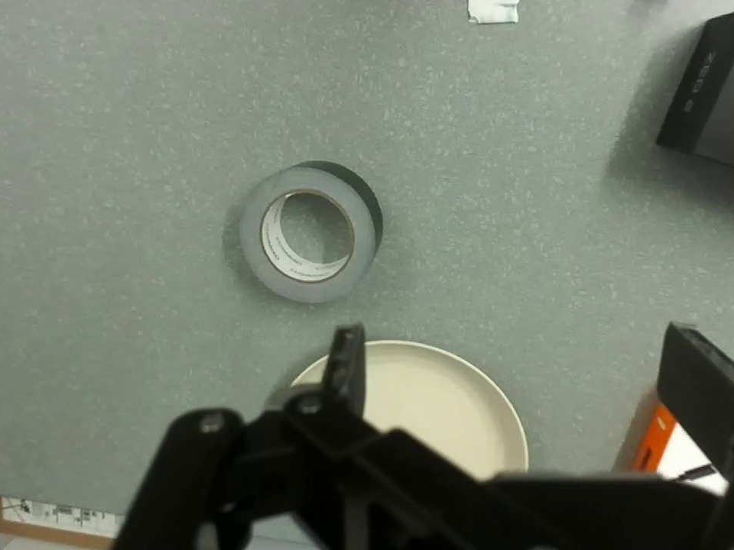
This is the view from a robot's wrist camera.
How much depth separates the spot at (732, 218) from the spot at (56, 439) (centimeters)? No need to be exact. 19
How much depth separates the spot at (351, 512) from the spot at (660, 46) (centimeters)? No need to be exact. 34
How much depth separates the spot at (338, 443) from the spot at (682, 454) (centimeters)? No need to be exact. 39
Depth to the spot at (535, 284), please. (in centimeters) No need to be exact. 51
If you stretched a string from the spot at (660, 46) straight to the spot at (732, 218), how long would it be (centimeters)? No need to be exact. 16
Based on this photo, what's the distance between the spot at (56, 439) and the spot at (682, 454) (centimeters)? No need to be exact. 65
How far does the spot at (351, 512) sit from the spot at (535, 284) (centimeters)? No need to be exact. 44
